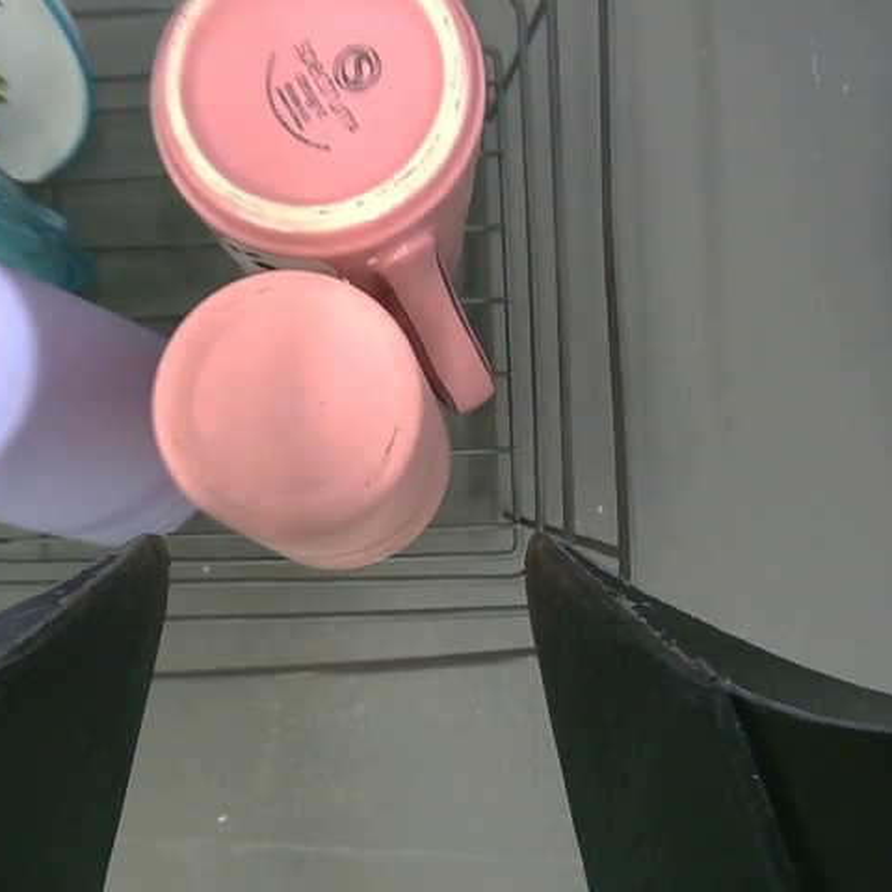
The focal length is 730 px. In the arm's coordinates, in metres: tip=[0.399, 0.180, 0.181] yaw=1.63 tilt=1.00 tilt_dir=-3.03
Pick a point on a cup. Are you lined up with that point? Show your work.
Cup: at (300, 426)
Going straight down, the gripper lands at: (353, 550)
Error right in the picture ≈ -0.011 m
Error up in the picture ≈ 0.027 m
Picture right, in the arm's axes = (cos(yaw), sin(yaw)) = (cos(1.63), sin(1.63)) = (-0.059, 0.998)
Picture up, in the arm's axes = (-sin(yaw), cos(yaw)) = (-0.998, -0.059)
Move = error right * picture right + error up * picture up = -0.011 * (-0.059, 0.998) + 0.027 * (-0.998, -0.059) = (-0.026, -0.013) m
Target = tip + move = (0.399, 0.180) + (-0.026, -0.013) = (0.373, 0.167) m
Distance to move = sqrt((-0.026)^2 + (-0.013)^2) = 0.029 m
Lined up (within 0.02 m)? 0.029 >= 0.02, so no
